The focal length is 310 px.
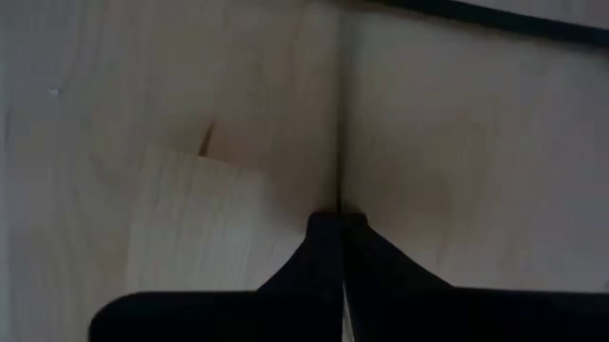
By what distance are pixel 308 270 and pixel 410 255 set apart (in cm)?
5.0

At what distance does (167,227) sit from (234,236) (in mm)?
21

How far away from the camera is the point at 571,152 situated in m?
0.089

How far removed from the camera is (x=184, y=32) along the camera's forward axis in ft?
0.259

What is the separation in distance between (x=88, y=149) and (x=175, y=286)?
0.052m

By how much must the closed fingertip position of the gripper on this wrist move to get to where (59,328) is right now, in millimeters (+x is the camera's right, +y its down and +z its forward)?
(-101, 39, 3)

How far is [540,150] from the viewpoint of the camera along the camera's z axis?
0.290ft

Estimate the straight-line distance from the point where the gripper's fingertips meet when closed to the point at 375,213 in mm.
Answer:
17

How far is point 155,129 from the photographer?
0.087 meters

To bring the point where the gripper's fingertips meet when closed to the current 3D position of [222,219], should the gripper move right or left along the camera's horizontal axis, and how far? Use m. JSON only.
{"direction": "left", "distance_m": 0.037}

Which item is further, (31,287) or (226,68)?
(31,287)

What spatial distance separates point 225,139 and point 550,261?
111 mm

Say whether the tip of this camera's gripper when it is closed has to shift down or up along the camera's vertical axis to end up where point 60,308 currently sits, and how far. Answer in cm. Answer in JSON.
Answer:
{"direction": "down", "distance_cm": 3.0}

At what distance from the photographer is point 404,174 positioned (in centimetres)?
9.1

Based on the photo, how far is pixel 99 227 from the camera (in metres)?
0.098

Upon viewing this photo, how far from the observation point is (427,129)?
0.087 meters

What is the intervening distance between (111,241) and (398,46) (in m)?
0.105

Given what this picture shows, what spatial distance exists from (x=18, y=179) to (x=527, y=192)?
15.4 centimetres

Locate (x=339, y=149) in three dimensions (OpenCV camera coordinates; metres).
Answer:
(0.009, -0.007, 0.091)

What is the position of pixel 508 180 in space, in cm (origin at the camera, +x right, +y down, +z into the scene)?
(6.0, 0.3, 9.2)

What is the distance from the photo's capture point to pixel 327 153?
3.55 inches

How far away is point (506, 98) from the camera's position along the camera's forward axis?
0.084 meters

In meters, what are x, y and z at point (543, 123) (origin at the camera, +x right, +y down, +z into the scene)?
(0.066, -0.014, 0.086)

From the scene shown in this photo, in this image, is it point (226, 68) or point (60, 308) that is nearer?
point (226, 68)
